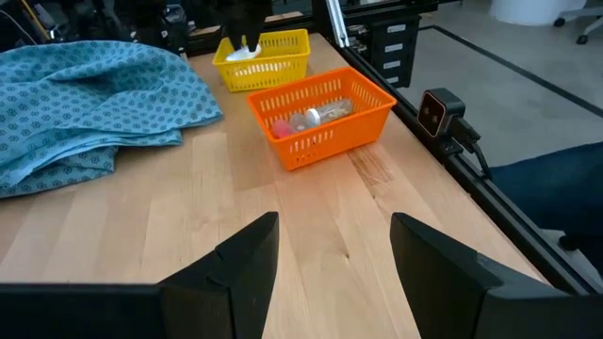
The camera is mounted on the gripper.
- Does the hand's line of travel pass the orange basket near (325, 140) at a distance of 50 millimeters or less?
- Yes
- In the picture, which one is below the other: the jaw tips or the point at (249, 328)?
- The point at (249, 328)
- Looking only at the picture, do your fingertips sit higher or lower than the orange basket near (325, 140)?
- Lower
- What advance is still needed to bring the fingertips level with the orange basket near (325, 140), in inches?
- ~9.9 inches
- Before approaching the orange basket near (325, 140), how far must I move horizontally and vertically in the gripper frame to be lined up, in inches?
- 0.5 inches right; 1.2 inches down
